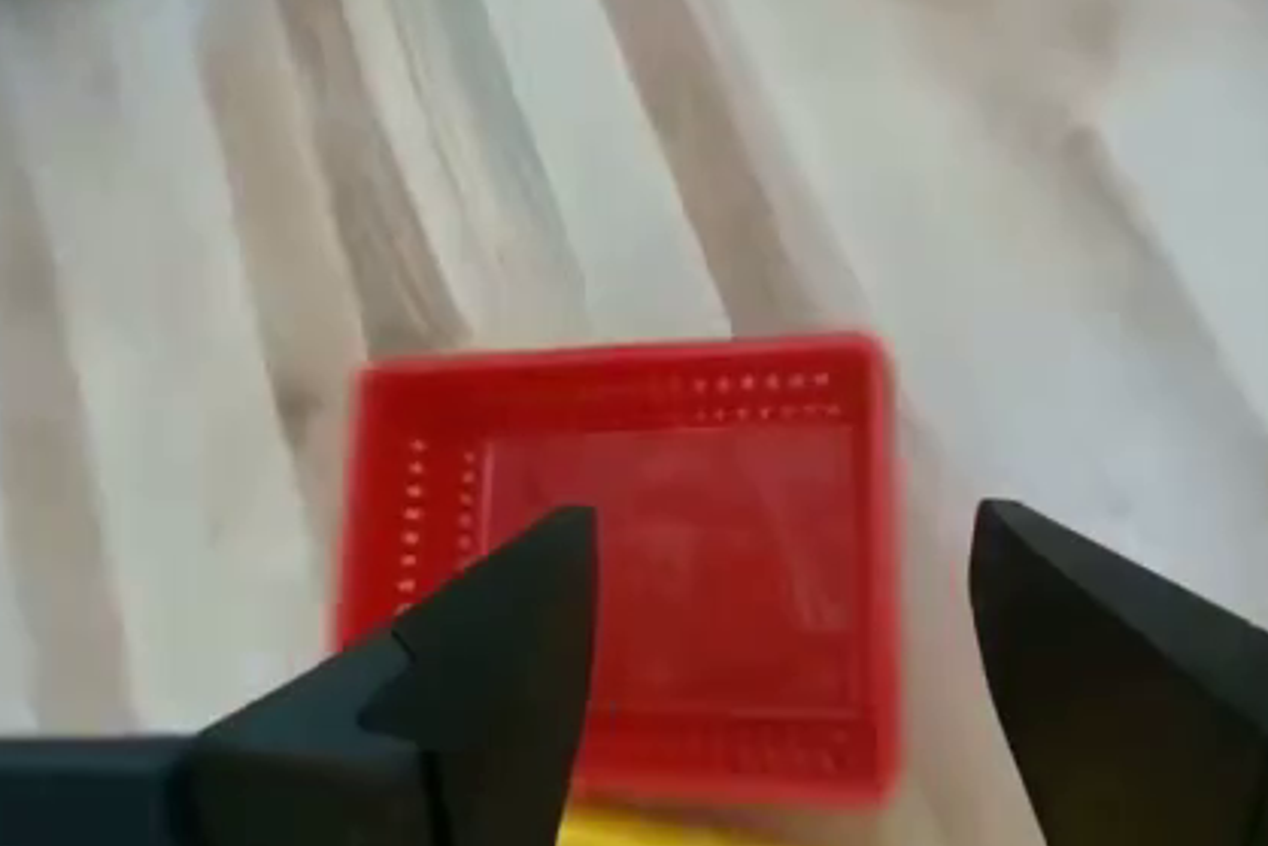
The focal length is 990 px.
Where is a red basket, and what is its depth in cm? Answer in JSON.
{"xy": [720, 438], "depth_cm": 29.9}
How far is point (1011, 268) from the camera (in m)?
0.302
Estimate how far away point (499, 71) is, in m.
0.373
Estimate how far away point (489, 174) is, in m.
0.363
